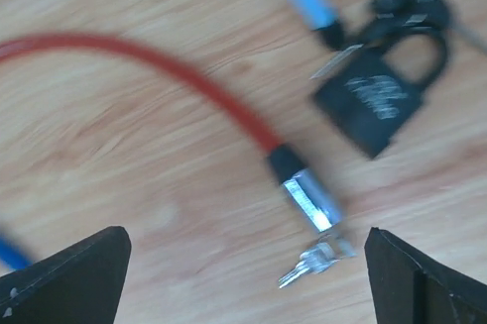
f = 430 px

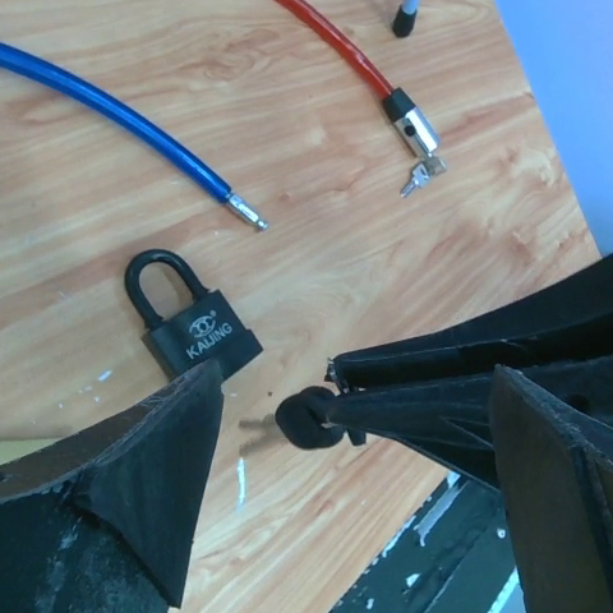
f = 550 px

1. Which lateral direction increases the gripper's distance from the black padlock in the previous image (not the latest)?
left
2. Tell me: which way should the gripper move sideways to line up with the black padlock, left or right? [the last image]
left
